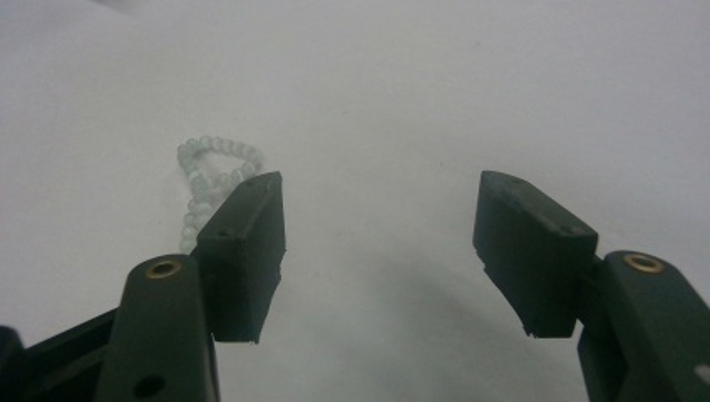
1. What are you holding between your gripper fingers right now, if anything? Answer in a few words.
Nothing, the gripper is empty
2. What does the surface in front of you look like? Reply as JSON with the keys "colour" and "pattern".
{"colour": "white or pale grey", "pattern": "plain"}
3. distance from camera to point (154, 108) (centimeters)? Answer in JSON.
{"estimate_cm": 19.3}
4. What's the distance from my viewpoint to point (327, 161) (centimeters)? Answer in JSON.
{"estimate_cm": 16.4}
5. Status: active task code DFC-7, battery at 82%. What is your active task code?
DFC-7
6. Distance of the beads at (205, 180) from the lens (centimeters)? Answer in JSON.
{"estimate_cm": 15.1}
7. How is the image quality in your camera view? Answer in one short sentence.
The picture is a bit soft and hazy, with dull, low-contrast lighting.
8. What distance is point (546, 300) from the camera at (centimeters)? Answer in JSON.
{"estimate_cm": 7.6}
